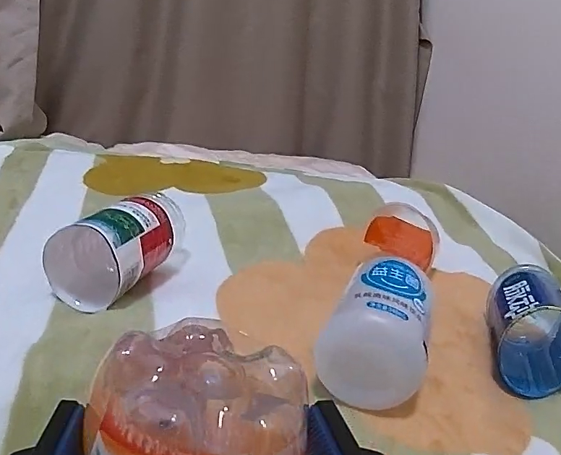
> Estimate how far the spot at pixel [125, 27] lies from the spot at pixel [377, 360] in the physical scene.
94.6 centimeters
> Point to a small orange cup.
[399, 235]
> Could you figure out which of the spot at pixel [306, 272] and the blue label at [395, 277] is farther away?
the spot at pixel [306, 272]
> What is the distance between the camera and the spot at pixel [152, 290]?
29.7 centimeters
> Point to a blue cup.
[533, 332]
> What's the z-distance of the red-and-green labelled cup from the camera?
26.2 centimeters
